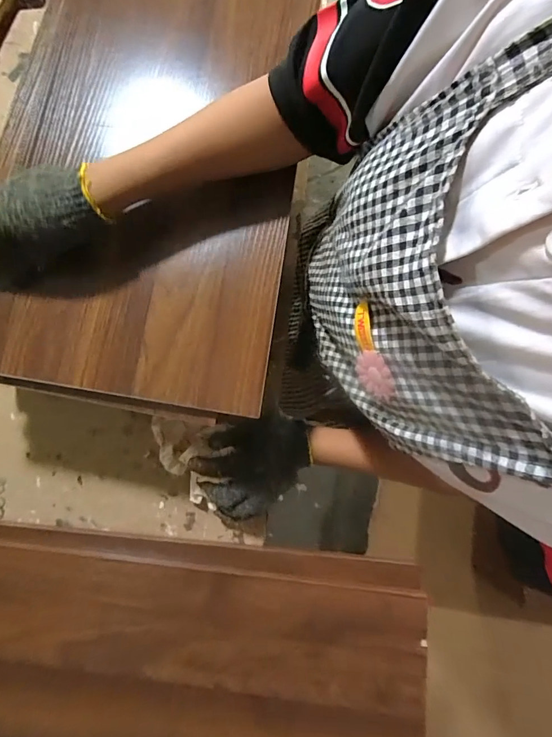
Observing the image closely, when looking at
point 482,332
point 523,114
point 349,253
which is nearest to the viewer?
point 523,114

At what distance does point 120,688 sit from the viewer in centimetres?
53.1

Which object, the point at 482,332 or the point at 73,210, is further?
the point at 73,210

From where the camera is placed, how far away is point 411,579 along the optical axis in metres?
0.56

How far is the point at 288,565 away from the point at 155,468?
0.22 metres

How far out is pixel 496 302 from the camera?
0.656ft

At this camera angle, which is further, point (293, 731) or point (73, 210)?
point (293, 731)

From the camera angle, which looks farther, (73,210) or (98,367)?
(98,367)

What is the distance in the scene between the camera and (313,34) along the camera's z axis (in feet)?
0.95

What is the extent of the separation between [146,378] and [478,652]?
1944 millimetres

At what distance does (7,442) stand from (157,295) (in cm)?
36.6

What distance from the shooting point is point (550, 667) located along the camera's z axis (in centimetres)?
176.9

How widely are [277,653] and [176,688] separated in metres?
0.13

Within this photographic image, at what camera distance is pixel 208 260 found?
385 mm

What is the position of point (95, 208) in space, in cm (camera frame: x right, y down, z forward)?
(-16.5, -15.0, 32.1)

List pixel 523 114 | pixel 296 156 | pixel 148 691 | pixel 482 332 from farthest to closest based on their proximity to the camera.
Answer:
pixel 148 691, pixel 296 156, pixel 482 332, pixel 523 114

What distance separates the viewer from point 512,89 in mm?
164

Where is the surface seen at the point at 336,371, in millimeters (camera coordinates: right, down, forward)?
(59, -5, 391)

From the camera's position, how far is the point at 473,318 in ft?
0.71

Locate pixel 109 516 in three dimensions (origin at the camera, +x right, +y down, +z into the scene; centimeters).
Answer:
(-22.9, 18.8, 55.7)

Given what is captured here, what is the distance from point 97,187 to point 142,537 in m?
0.45

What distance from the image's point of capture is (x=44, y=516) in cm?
55.9

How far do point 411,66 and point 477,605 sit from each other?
1472 millimetres
